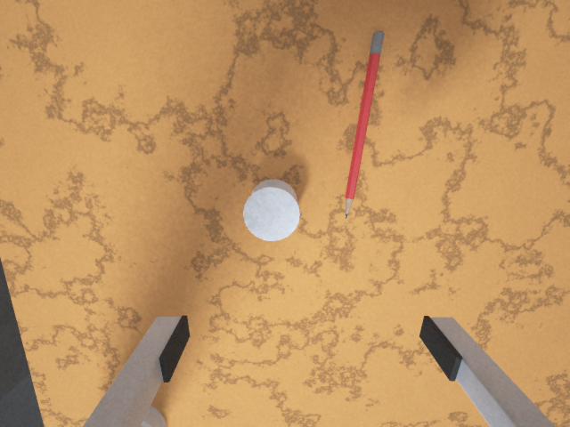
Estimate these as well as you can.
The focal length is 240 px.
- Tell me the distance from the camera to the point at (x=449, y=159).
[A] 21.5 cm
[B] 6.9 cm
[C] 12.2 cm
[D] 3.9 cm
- A
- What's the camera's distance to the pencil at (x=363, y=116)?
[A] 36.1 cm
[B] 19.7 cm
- B
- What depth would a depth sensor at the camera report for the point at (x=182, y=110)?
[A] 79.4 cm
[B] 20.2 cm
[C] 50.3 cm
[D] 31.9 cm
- B
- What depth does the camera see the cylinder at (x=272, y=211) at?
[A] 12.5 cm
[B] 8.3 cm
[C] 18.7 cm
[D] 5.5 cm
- C
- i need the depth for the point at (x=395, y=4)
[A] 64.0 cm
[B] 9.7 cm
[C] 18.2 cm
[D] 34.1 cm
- C
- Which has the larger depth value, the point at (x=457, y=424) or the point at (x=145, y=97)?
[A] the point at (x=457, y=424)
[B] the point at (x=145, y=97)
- A
